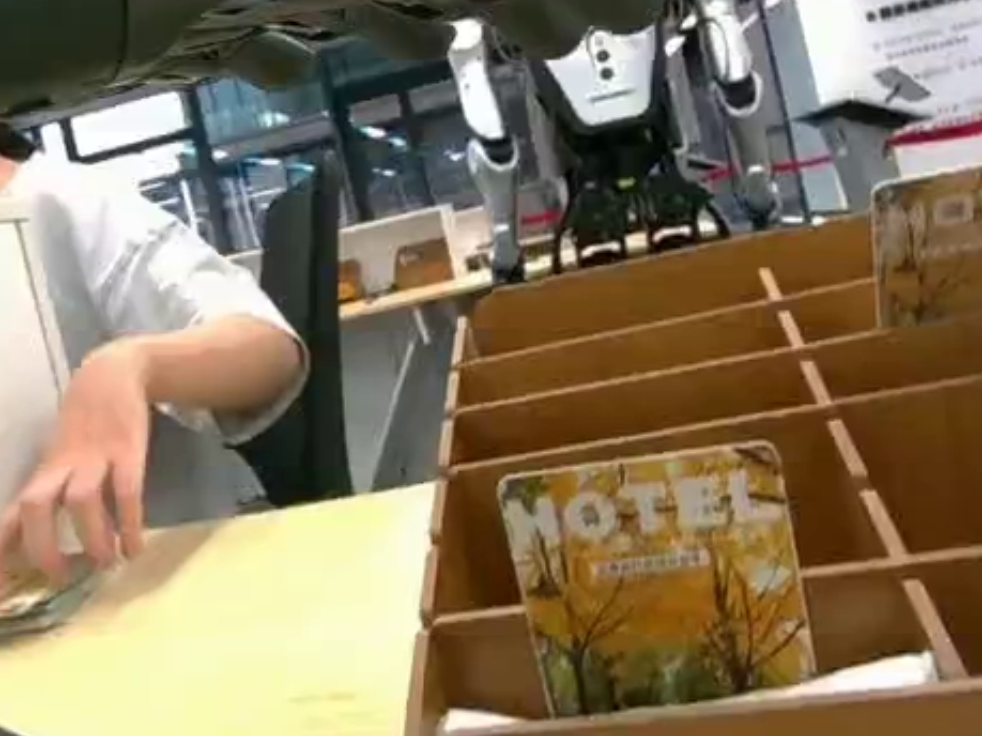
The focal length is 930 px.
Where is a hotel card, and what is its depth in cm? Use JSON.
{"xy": [657, 574], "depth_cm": 17.4}
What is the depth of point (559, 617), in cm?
17.9
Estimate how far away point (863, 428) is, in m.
0.210
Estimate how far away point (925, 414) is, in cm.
20.7
